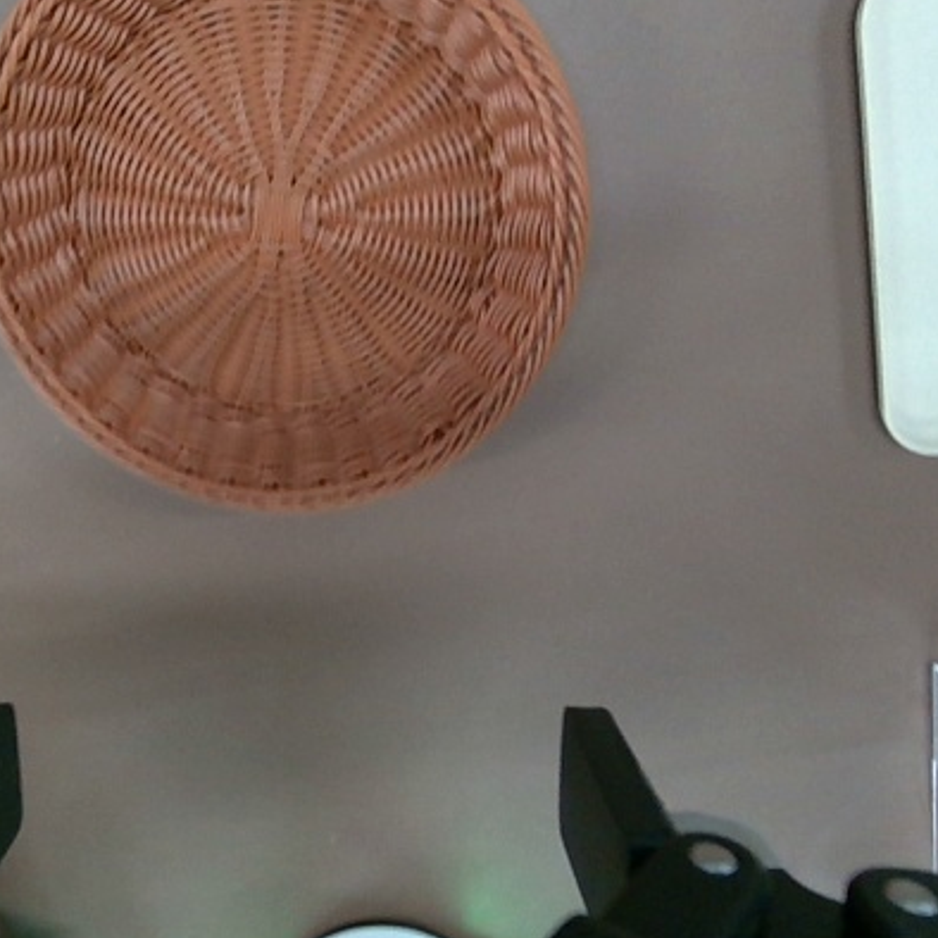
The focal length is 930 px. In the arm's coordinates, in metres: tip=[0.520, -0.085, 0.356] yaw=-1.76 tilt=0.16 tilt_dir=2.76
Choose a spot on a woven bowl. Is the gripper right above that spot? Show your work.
Woven bowl: at (277, 172)
Spot straight below the gripper: (357, 316)
Offset right in the picture: about -0.039 m
Offset up in the picture: about 0.074 m
Picture right, in the arm's axes = (cos(yaw), sin(yaw)) = (cos(-1.76), sin(-1.76)) = (-0.188, -0.982)
Picture up, in the arm's axes = (-sin(yaw), cos(yaw)) = (0.982, -0.188)
Move = offset right * picture right + offset up * picture up = -0.039 * (-0.188, -0.982) + 0.074 * (0.982, -0.188) = (0.080, 0.024) m
Target = tip + move = (0.520, -0.085) + (0.080, 0.024) = (0.600, -0.061) m
Distance to move = sqrt(0.080^2 + 0.024^2) = 0.084 m
Lined up (within 0.02 m)? 0.084 >= 0.02, so no
